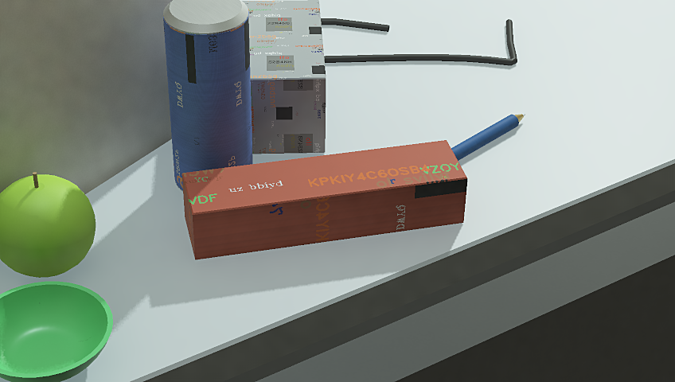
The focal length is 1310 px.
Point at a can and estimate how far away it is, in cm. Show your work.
Location: (208, 84)
Endpoints: (169, 96), (250, 93)
Size in pixels = sqrt((250 - 169)^2 + (96 - 93)^2) = 81 px
Real size ≈ 5.2 cm
Depth = focal length * real size / size in pixels = 1310 * 5.2 / 81 = 84.1 cm
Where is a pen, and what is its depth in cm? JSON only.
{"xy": [486, 135], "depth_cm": 92.6}
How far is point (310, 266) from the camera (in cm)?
82.1
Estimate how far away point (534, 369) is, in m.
0.393
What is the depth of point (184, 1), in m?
0.817
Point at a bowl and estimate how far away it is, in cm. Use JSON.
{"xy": [51, 331], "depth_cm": 76.3}
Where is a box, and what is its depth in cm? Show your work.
Location: (322, 198)
Endpoints: (184, 217), (466, 178)
Size in pixels = sqrt((466 - 184)^2 + (217 - 178)^2) = 285 px
Real size ≈ 18.1 cm
Depth = focal length * real size / size in pixels = 1310 * 18.1 / 285 = 83.2 cm
